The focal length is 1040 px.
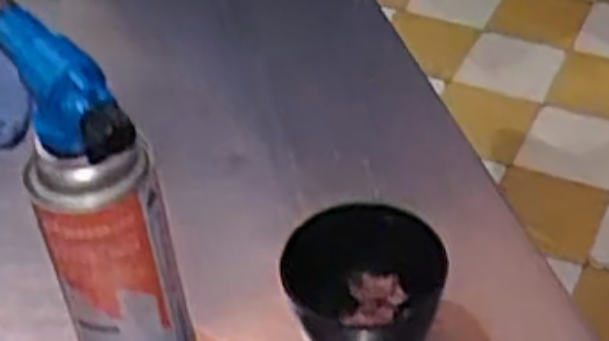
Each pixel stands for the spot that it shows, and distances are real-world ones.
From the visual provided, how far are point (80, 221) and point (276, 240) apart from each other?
1.884 ft

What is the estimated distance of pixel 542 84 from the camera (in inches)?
86.08

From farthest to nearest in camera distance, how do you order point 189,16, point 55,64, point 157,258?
1. point 189,16
2. point 157,258
3. point 55,64

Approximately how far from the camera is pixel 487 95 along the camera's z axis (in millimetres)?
2078

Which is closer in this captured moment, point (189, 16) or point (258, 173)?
point (189, 16)

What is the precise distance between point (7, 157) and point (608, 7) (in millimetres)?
1831

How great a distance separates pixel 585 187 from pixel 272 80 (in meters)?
1.087

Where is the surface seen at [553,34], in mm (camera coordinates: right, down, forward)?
(577, -316, 2370)

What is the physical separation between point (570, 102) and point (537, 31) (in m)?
0.208

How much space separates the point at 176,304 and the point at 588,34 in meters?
1.890

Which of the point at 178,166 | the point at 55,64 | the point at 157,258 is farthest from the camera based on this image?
the point at 178,166

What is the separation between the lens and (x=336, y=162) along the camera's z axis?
111.9 centimetres

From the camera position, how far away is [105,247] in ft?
1.828

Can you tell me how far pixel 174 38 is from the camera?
3.169 ft

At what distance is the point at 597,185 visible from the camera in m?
1.969

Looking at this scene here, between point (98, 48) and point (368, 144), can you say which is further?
point (368, 144)

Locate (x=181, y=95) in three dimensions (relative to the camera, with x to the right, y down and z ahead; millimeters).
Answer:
(-117, -73, 1026)

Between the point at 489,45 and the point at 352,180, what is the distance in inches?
47.58

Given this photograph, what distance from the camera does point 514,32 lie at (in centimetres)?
235.0

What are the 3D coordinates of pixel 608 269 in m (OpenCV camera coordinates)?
(0.518, 0.169, 1.740)

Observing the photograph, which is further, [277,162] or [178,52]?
[277,162]

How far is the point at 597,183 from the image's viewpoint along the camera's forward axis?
1975 millimetres

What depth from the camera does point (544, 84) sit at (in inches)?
86.62
